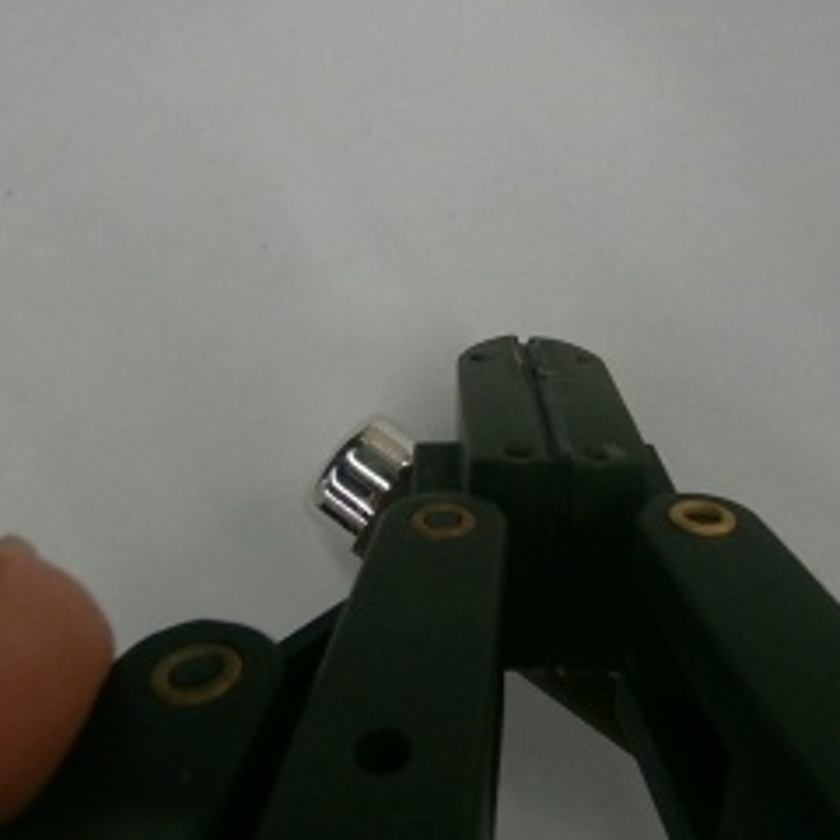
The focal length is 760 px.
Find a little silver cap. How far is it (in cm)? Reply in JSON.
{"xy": [355, 477], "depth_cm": 12.5}
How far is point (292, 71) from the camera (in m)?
0.135
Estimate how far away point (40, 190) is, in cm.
13.4
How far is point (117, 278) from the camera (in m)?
0.132
